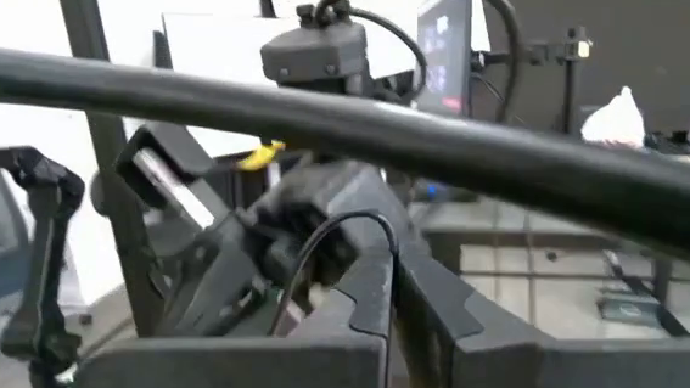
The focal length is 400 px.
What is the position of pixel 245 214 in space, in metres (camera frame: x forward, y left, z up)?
(0.204, 0.051, -0.011)

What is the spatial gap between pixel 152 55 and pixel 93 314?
1758 millimetres

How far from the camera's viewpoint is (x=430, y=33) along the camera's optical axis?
1.045 m

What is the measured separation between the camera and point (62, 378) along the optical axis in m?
0.715

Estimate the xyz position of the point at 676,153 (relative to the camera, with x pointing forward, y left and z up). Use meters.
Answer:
(1.952, -1.712, 0.207)

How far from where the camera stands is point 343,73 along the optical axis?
0.221 meters

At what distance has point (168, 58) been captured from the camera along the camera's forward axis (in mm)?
2426

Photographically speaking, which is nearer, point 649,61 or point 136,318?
point 136,318

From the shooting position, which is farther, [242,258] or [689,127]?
[689,127]

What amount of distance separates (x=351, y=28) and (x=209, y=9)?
313.5 cm

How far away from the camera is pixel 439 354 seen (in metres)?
0.063

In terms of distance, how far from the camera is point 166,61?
97.68 inches

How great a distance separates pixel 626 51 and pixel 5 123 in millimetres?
3890

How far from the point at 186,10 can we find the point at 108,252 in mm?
1811

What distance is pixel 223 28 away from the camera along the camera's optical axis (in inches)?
100.21

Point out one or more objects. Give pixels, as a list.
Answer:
- thin cord [388, 230]

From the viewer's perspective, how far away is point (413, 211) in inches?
34.66

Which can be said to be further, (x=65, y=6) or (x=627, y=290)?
(x=627, y=290)
